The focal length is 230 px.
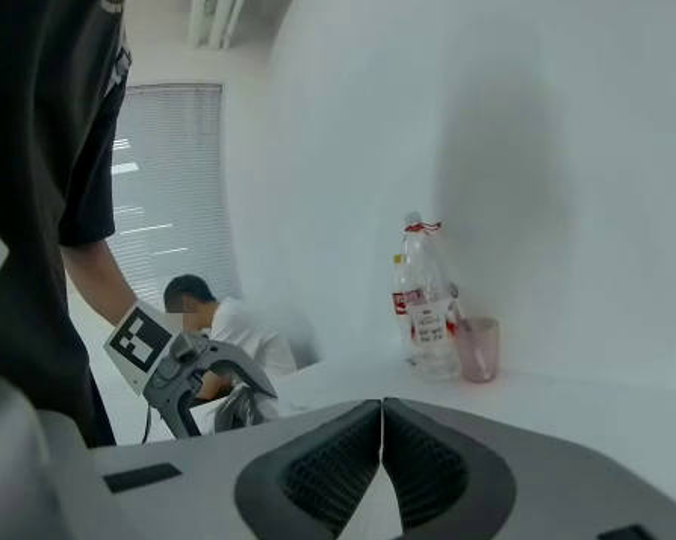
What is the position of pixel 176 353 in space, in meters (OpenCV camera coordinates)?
(-0.185, 0.089, 0.230)

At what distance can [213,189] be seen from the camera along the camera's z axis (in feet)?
4.343

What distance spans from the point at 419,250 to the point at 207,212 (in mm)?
1319

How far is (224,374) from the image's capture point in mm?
278

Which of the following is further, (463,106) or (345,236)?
(345,236)

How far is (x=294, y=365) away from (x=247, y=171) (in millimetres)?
1148

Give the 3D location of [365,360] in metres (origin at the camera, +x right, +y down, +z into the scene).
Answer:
(0.066, 0.238, 0.567)

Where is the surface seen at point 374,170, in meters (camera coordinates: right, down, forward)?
(0.082, -0.245, 0.532)

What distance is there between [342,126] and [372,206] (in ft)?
0.906

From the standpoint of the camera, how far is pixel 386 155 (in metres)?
0.490

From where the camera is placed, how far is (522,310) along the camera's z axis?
0.920 ft

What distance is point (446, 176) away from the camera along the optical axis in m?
0.368

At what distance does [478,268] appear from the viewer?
13.46 inches

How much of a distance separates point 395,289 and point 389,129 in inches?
14.46

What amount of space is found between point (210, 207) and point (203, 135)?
0.503m

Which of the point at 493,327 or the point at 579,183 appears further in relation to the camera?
the point at 493,327

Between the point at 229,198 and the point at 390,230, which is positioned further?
the point at 229,198

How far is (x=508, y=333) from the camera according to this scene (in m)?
0.303

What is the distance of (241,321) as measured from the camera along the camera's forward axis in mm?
922

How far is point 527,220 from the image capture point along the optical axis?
25.9 centimetres

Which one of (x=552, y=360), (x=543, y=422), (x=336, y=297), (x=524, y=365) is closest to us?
(x=543, y=422)

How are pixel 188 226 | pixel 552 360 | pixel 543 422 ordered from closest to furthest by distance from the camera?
1. pixel 543 422
2. pixel 552 360
3. pixel 188 226

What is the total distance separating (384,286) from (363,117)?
0.444 m
